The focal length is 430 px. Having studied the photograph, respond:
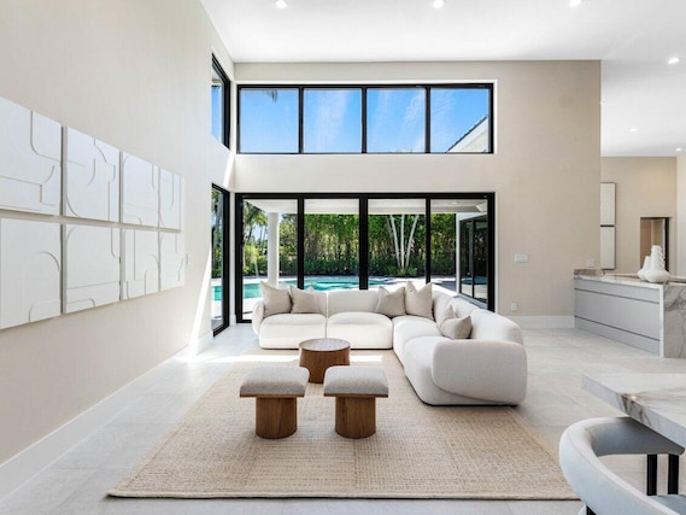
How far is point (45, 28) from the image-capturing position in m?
2.56

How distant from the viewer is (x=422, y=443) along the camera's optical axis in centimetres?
284

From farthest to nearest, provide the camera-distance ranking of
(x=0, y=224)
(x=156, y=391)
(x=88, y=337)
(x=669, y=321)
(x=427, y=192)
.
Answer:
(x=427, y=192)
(x=669, y=321)
(x=156, y=391)
(x=88, y=337)
(x=0, y=224)

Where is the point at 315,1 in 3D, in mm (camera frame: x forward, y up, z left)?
(5267, 3106, 339)

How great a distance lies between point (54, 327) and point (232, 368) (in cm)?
217

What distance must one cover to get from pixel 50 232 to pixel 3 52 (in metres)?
0.97

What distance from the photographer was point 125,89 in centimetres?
352

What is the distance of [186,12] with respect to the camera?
4877 millimetres

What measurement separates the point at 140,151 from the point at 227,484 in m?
2.82

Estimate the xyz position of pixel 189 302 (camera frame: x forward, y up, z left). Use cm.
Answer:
(502, -52, 178)

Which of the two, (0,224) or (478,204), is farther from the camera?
(478,204)

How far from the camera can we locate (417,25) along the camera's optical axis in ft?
19.3

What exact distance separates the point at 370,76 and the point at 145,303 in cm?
523

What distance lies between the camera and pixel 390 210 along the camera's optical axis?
24.0 ft

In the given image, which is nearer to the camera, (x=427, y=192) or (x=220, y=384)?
(x=220, y=384)

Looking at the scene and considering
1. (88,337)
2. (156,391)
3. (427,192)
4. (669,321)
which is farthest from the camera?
(427,192)

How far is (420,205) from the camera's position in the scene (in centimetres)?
731

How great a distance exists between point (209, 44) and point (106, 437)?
4.91m

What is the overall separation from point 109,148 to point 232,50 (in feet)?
13.9

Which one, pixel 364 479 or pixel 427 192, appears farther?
pixel 427 192

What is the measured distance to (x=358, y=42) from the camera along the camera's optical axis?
21.0 feet

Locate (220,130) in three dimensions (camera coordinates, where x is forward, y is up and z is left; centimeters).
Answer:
(681, 199, 194)

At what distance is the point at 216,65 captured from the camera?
6.42m
